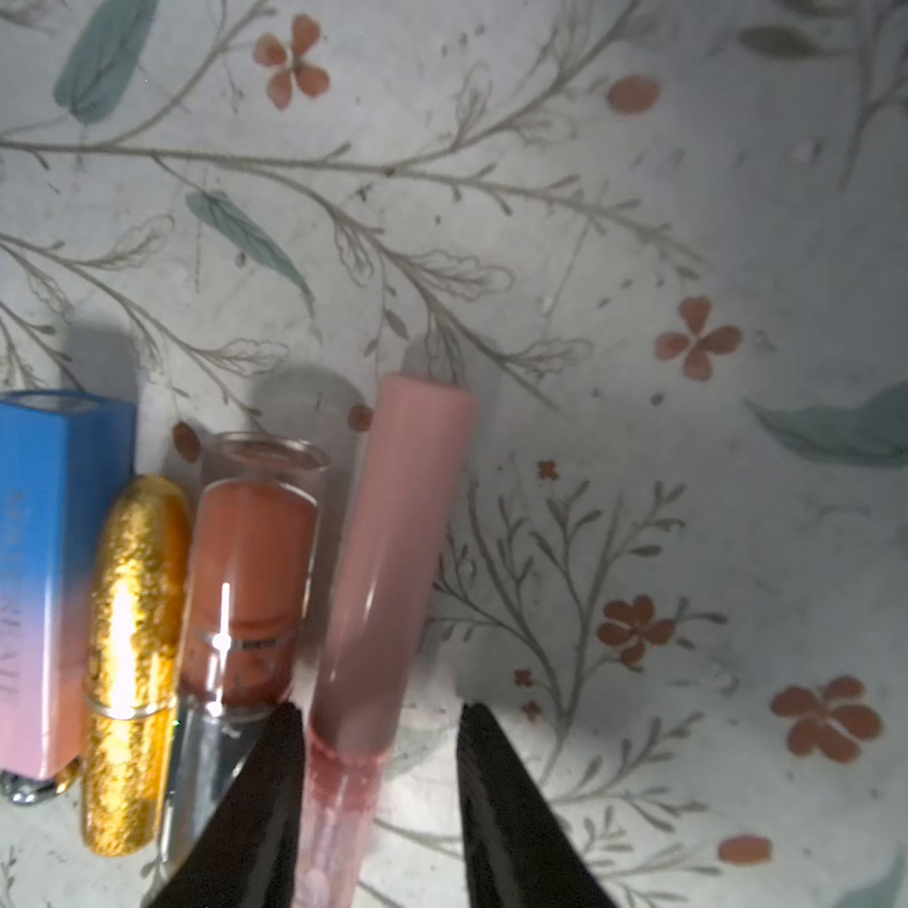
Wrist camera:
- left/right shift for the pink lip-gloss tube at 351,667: 0.7 centimetres left
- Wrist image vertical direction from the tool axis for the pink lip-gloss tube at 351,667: Up
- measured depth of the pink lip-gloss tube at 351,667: 8.9 centimetres
